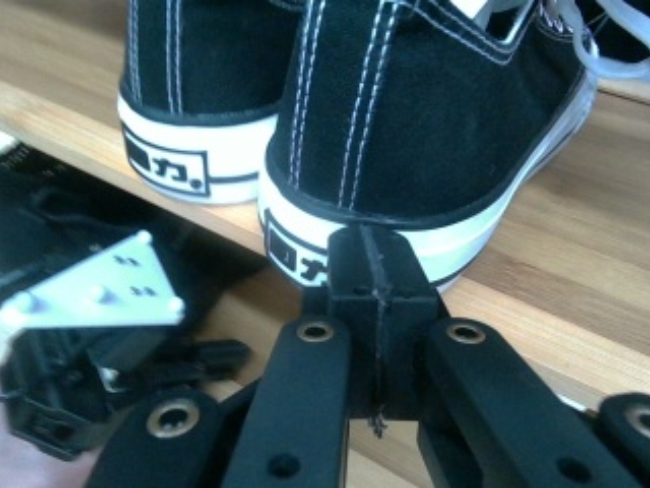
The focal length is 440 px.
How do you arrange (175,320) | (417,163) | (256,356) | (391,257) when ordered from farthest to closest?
(256,356) → (175,320) → (417,163) → (391,257)

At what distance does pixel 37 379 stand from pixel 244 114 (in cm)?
14.8

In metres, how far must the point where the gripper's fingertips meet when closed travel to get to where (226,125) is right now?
0.066

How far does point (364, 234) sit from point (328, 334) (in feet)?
0.119

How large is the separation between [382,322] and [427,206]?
0.124 feet

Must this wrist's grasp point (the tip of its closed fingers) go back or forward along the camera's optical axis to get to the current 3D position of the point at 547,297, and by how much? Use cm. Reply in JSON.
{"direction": "forward", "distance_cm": 3.3}

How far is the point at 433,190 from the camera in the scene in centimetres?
10.4

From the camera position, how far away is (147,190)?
16.2cm

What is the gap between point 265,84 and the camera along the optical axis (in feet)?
0.460

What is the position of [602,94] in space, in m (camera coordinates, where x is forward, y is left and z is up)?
(0.254, -0.160, 0.086)

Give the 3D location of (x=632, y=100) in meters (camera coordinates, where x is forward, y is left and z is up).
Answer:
(0.252, -0.176, 0.082)

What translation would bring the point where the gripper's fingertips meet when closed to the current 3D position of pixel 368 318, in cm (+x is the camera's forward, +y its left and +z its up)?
(-3.1, 0.0, -0.5)

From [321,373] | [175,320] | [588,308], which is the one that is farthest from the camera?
[175,320]

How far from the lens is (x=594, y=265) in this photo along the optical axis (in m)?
0.157

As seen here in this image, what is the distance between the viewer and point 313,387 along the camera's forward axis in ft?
0.202

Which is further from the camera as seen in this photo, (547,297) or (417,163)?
(547,297)

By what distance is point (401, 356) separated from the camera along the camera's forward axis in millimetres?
82

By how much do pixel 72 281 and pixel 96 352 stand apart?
0.141 ft

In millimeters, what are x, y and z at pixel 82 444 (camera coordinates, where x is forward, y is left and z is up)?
(192, 107, -88)

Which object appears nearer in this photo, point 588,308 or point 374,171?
point 374,171

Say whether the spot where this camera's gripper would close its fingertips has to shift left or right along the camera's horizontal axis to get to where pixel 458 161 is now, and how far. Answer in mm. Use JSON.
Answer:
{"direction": "right", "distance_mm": 29}

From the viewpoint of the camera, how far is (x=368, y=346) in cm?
8.2

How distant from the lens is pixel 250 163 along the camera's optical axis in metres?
0.147

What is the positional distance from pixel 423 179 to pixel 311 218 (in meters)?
0.029

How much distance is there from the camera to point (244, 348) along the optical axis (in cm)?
29.2

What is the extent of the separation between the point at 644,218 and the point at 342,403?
176 mm

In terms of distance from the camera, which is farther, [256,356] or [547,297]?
[256,356]
